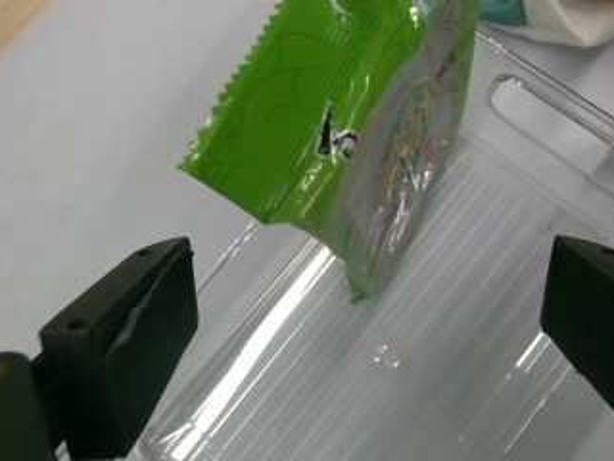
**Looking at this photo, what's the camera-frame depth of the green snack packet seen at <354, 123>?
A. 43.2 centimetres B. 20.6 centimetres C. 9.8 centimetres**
C. 9.8 centimetres

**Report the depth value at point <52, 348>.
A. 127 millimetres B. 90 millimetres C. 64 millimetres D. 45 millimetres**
C. 64 millimetres

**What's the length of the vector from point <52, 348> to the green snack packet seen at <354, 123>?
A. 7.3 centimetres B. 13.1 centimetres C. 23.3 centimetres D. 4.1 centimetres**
A. 7.3 centimetres

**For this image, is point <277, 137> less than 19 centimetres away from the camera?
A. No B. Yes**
B. Yes

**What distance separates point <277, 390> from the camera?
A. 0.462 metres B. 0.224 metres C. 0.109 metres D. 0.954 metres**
B. 0.224 metres

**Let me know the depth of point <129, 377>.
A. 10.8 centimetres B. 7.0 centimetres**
B. 7.0 centimetres

